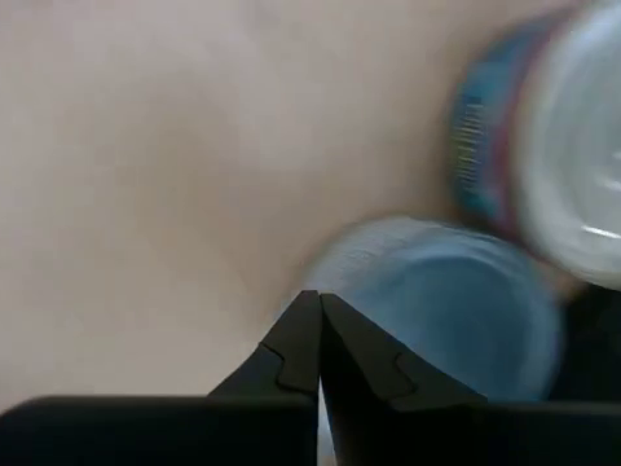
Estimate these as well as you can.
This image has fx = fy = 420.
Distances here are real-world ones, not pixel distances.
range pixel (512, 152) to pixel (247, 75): 84mm
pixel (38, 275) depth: 124mm
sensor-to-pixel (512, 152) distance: 131mm
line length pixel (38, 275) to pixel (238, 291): 63mm
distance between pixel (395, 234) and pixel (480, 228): 38mm
